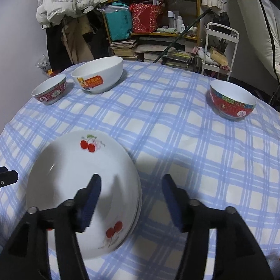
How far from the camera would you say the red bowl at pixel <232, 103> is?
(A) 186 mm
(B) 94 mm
(A)
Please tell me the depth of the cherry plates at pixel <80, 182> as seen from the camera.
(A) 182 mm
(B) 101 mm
(A)
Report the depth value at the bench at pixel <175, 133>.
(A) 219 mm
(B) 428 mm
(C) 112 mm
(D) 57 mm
(A)
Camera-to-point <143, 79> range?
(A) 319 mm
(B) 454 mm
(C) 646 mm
(A)
